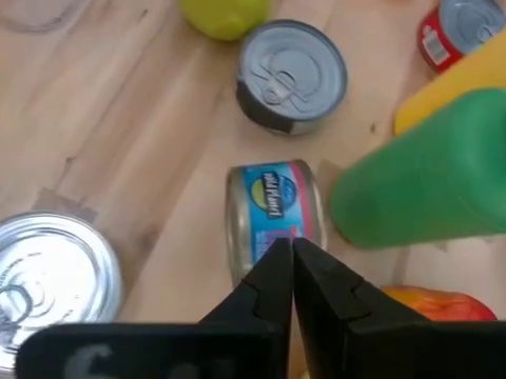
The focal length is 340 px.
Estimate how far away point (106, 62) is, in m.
0.258
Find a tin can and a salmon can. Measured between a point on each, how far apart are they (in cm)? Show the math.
Tin can: at (293, 75), depth ~ 26.2 cm
Salmon can: at (462, 24), depth ~ 32.0 cm
Gap across the image ~ 17.9 cm
Depth gap = 32.0 - 26.2 = 5.8 cm
Total distance = sqrt(gap across the image**2 + depth gap**2) = sqrt(17.9**2 + 5.8**2) = 18.8 cm
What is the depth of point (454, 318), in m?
0.220
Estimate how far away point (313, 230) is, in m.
0.178
